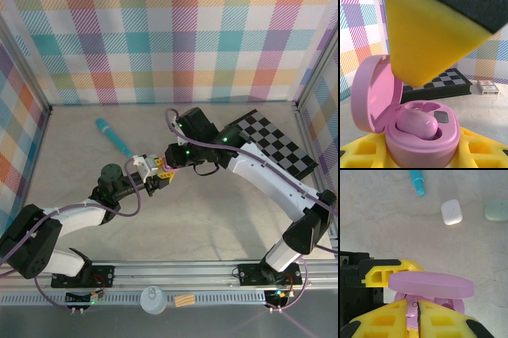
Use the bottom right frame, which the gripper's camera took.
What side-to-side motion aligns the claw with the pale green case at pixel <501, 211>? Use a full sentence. The left-right offset of the pale green case at pixel <501, 211> with respect to the end effector is 184 millimetres to the right.
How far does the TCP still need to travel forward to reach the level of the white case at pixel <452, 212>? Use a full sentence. Counting only the direction the gripper points, the white case at pixel <452, 212> is ahead of the jaw tips by 266 millimetres.
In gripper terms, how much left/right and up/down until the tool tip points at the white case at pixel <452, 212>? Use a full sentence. The alignment correction needed for the white case at pixel <452, 212> in the gripper's frame is 96 millimetres to the right and 19 millimetres up.
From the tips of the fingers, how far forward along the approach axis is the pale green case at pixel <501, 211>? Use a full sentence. Along where the gripper points, the separation between its tips and the pale green case at pixel <501, 211> is 222 millimetres.
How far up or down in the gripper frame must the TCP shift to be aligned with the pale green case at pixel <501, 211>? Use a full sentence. In the gripper's own frame, the pale green case at pixel <501, 211>'s up/down displacement from the approach line is 29 millimetres up.
